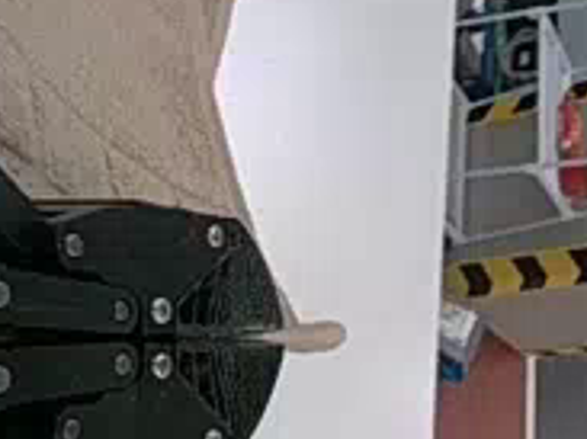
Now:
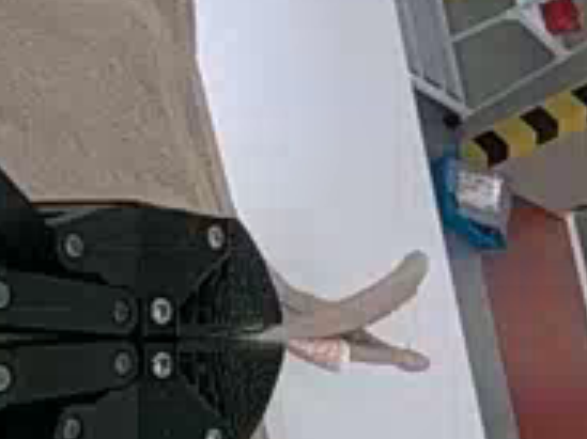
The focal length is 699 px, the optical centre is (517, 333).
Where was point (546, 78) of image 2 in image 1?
[546, 231]
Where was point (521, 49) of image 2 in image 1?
[529, 200]
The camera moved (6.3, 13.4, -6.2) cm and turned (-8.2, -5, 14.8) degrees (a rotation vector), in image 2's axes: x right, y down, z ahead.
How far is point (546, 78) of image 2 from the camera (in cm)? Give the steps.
Match in image 1: (546, 231)
Lens distortion: small
Without the rotation = (546, 231) rotated by (8.2, 5, -14.8) degrees = (567, 114)
Disparity in y = 114 - 78 = 36 px
Pixels from centre = 114 - 333 = -219 px
Depth = (focal length × move down - pixels from centre × move ahead) / disparity = (699 × 13.4 - (-219) × (-6.2)) / 36 = (9366.6 - 1357.8) / 36 = 8008.8 / 36 = 222.5 cm
